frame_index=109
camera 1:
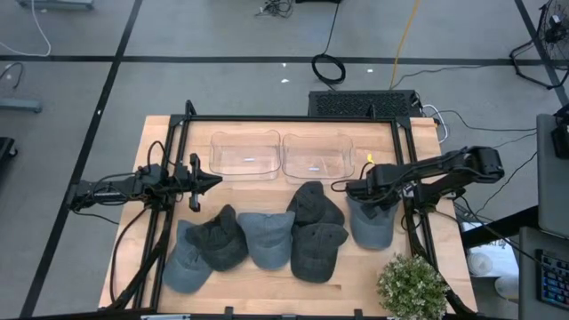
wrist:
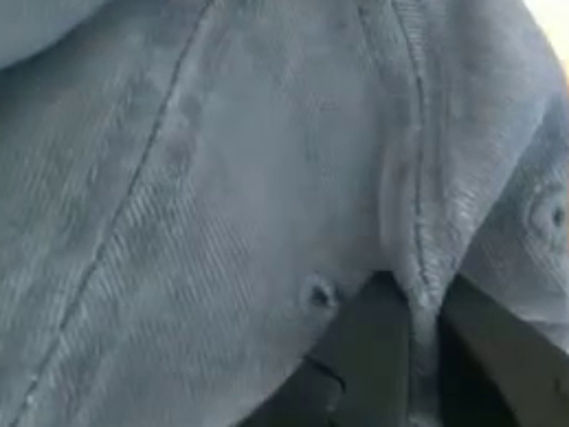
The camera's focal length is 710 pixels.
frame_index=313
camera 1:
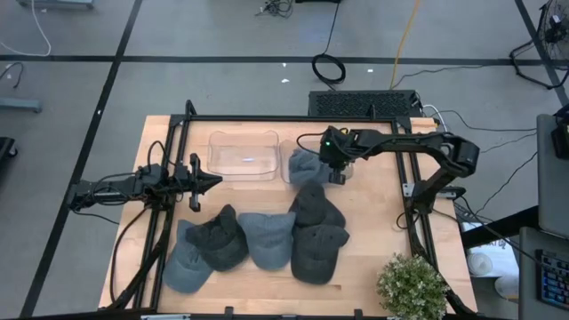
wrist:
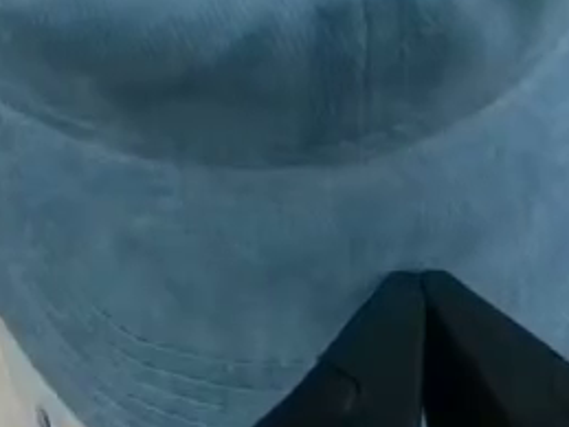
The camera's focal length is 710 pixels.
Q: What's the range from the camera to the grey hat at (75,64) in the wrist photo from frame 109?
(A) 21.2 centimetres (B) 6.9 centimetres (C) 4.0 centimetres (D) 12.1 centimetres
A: D
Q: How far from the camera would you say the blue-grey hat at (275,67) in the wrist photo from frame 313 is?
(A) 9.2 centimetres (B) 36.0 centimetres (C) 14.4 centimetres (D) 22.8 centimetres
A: A
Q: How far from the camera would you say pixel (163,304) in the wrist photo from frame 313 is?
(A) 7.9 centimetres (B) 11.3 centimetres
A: B
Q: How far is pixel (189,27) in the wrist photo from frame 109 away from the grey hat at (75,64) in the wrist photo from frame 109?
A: 2.0 centimetres
